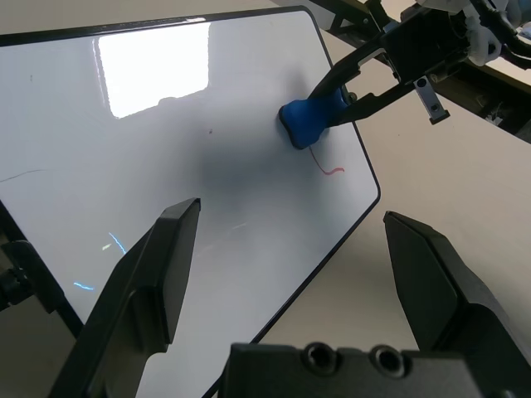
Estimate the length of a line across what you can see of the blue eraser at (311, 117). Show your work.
Real span ≈ 5.8 cm
Edge pixels: (287, 130), (345, 101)
Apparent span = √((345 − 287)² + (130 − 101)²) = 65 px
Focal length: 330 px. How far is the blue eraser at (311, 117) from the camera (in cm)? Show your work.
Distance = focal length × real span ÷ apparent span = 330 × 5.8 ÷ 65 = 29.4 cm
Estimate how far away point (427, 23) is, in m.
0.22
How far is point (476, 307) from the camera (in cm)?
7.9
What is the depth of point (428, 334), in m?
0.09
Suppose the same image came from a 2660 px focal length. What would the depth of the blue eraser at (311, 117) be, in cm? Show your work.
Distance = focal length × real span ÷ apparent span = 2660 × 5.8 ÷ 65 = 237.4 cm
